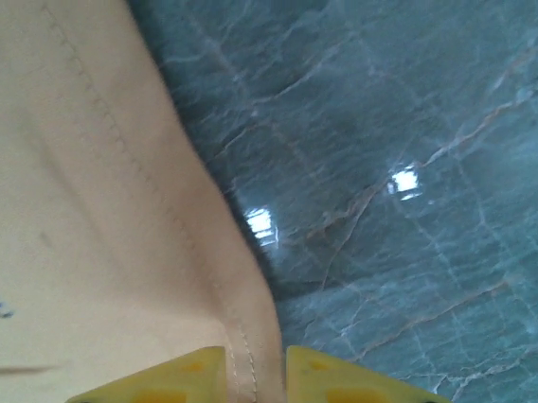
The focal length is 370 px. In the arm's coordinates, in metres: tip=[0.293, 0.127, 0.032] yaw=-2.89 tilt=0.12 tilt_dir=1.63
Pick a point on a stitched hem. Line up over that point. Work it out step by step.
Stitched hem: at (233, 312)
Where the gripper would land: (258, 323)
Error right in the image ≈ -0.006 m
Error up in the image ≈ 0.004 m
Image right, in the arm's axes = (cos(yaw), sin(yaw)) = (cos(-2.89), sin(-2.89)) = (-0.969, -0.249)
Image up, in the arm's axes = (-sin(yaw), cos(yaw)) = (0.249, -0.969)
Move = error right * image right + error up * image up = -0.006 * (-0.969, -0.249) + 0.004 * (0.249, -0.969) = (0.007, -0.002) m
New position = tip + move = (0.293, 0.127) + (0.007, -0.002) = (0.300, 0.125) m
Distance to move = sqrt(0.007^2 + (-0.002)^2) = 0.007 m
Already lined up (within 0.02 m)? 0.007 < 0.02, so yes
